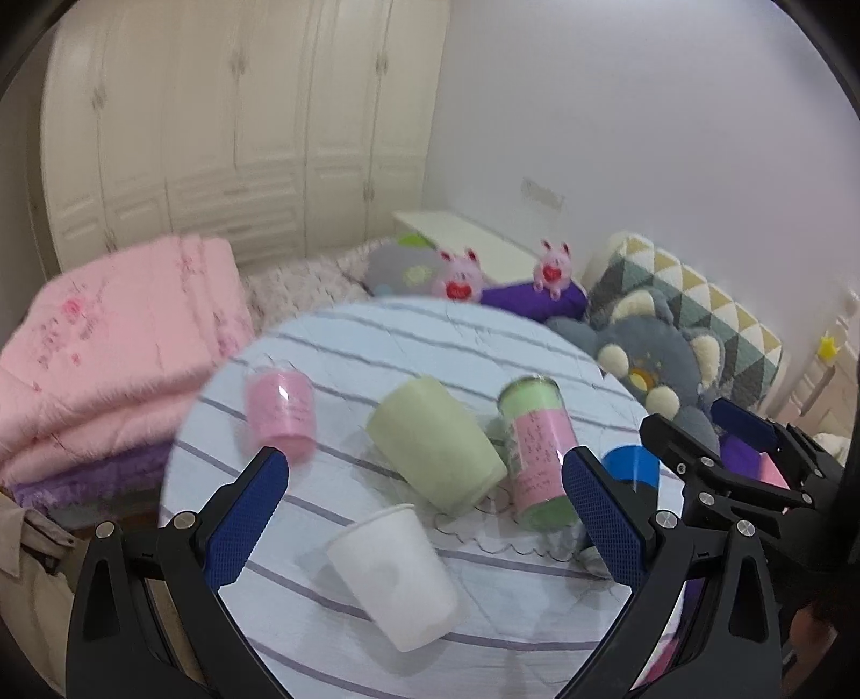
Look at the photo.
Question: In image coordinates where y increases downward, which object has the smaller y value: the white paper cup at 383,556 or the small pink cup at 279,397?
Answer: the small pink cup

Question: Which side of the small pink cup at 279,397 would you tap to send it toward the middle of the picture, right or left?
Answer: left

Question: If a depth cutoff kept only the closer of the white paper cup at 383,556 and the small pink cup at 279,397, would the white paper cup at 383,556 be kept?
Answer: yes

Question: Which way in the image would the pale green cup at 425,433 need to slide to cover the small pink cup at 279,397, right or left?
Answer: left

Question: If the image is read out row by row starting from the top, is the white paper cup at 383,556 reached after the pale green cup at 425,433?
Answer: yes

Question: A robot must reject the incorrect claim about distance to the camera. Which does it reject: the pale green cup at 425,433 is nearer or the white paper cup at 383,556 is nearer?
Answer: the pale green cup is nearer

